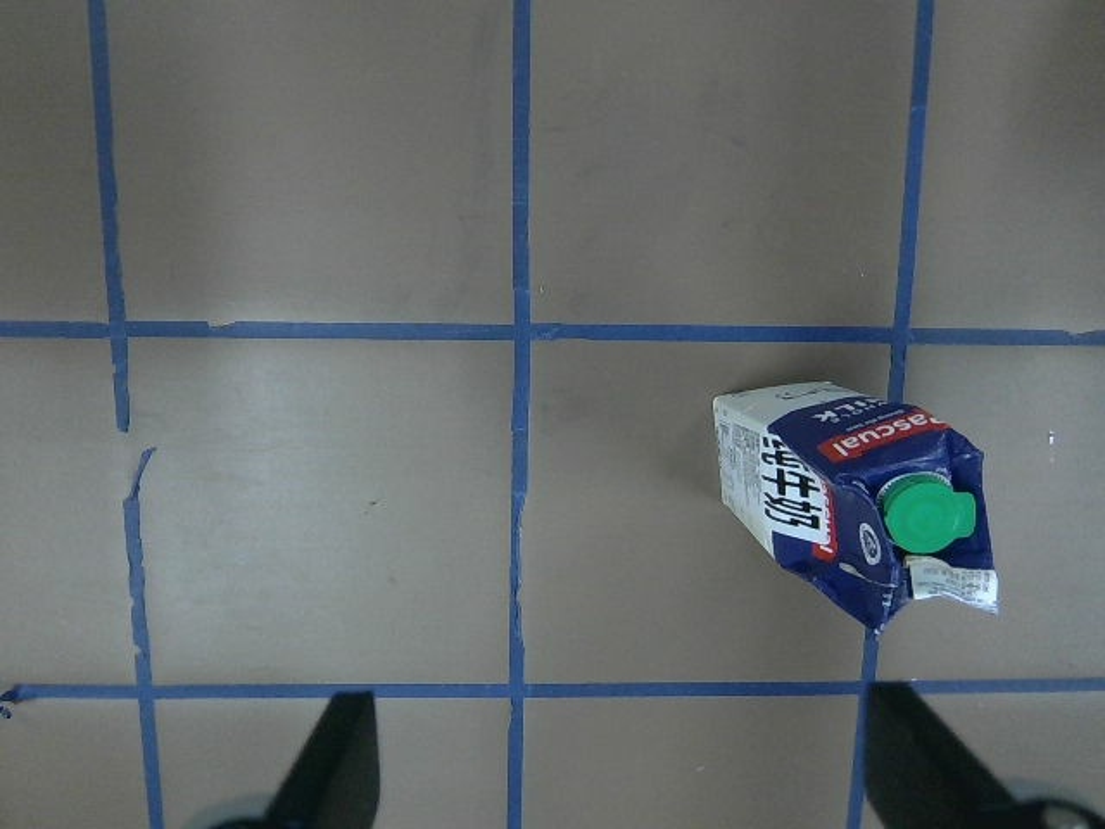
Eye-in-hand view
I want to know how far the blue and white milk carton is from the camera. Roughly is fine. 33cm
